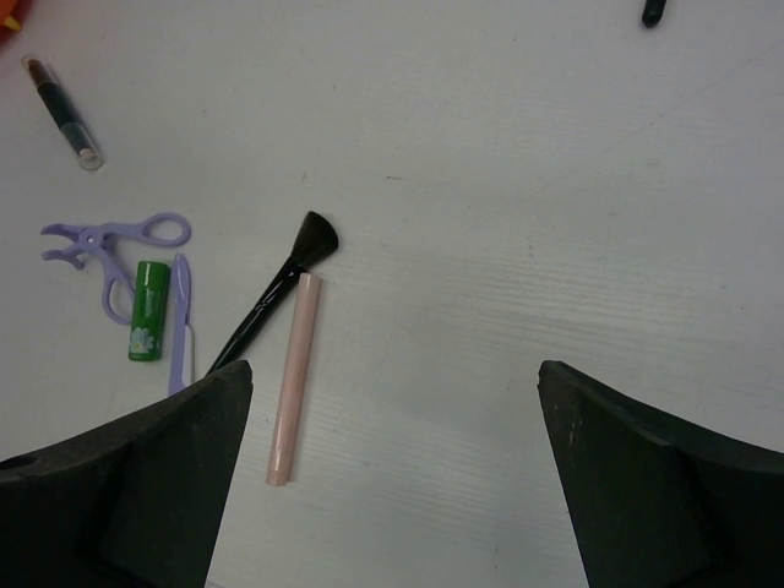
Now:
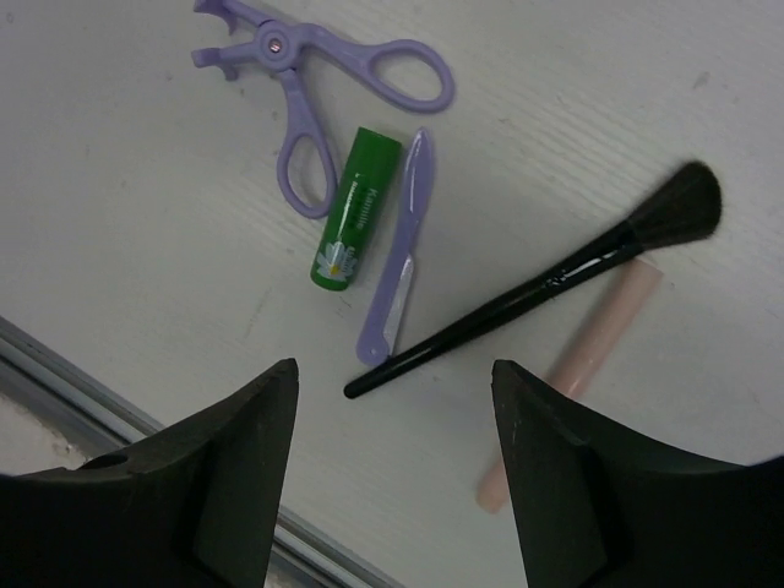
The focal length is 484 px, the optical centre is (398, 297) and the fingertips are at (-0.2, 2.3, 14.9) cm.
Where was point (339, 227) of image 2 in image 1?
[134, 318]
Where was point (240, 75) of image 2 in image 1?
[85, 265]
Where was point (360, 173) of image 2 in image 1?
[140, 284]
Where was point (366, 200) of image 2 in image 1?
[147, 298]
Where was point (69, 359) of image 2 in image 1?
out of view
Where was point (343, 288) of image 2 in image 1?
[151, 360]
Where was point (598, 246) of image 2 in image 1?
[279, 275]
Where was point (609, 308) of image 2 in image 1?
[298, 308]
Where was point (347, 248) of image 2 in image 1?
[142, 329]
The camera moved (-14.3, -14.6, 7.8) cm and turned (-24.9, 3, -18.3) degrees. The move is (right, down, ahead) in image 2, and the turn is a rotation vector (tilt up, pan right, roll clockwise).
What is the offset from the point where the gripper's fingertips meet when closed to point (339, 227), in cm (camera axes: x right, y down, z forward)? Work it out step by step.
In image 1: (134, 318)
Lens distortion: small
Without the rotation = (134, 318) rotated by (24.9, -3, 18.3) degrees = (109, -9)
Disparity in y = -9 - 227 = -236 px
Pixels from centre = -9 - 297 = -306 px
Depth = (focal length * move down - pixels from centre * move ahead) / disparity = (484 * (-14.6) - (-306) * 7.8) / (-236) = (-7066.4 - (-2386.8)) / (-236) = -4679.6 / (-236) = 19.8 cm
Right of the camera = (x - centre x) * depth / focal length = (339 - 398) * 19.8 / 484 = -2.4 cm
Down from the camera = (y - centre y) * depth / focal length = (227 - 297) * 19.8 / 484 = -2.9 cm
Offset = (right, down, depth) - fingertips = (-2.4, -2.9, 19.8) - (-0.2, 2.3, 14.9) = (-2.2, -5.2, 4.9) cm
Between the fingers? no
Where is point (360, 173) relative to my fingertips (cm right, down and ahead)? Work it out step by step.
In image 1: (140, 284)
Lens distortion: small
Without the rotation = (140, 284) rotated by (24.9, -3, 18.3) degrees = (119, -52)
Disparity in x = 119 - 360 = -241 px
Pixels from centre = 119 - 398 = -279 px
Depth = (focal length * move right - pixels from centre * move ahead) / disparity = (484 * (-14.3) - (-279) * 7.8) / (-241) = (-6921.2 - (-2176.2)) / (-241) = -4745 / (-241) = 19.7 cm
Right of the camera = (x - centre x) * depth / focal length = (360 - 398) * 19.7 / 484 = -1.5 cm
Down from the camera = (y - centre y) * depth / focal length = (173 - 297) * 19.7 / 484 = -5.0 cm
Offset = (right, down, depth) - fingertips = (-1.5, -5.0, 19.7) - (-0.2, 2.3, 14.9) = (-1.3, -7.3, 4.8) cm
Between the fingers? no
